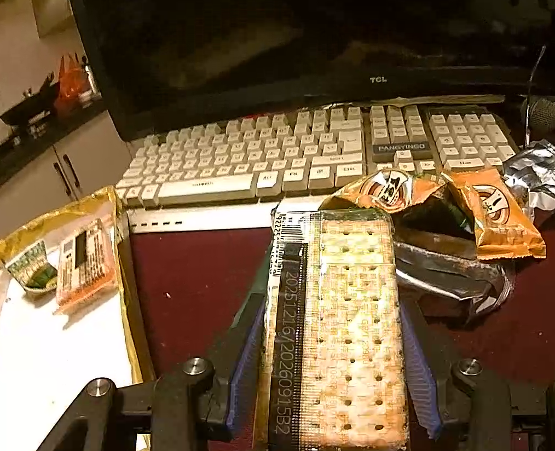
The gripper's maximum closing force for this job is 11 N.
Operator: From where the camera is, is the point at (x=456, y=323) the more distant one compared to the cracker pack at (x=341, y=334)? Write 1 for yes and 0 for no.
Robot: 1
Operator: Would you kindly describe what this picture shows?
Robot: A gripper holds a clear-wrapped pack of crackers above a dark red table, with a keyboard, a TCL screen, orange snack wrappers and an open box around it.
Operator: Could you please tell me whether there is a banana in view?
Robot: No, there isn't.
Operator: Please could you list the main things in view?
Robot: Cracker packs, keyboard, screen, orange wrappers, open box, gripper, table
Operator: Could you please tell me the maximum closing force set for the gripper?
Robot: 11 N
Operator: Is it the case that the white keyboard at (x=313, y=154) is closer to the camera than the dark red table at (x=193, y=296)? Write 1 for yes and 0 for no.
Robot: 0
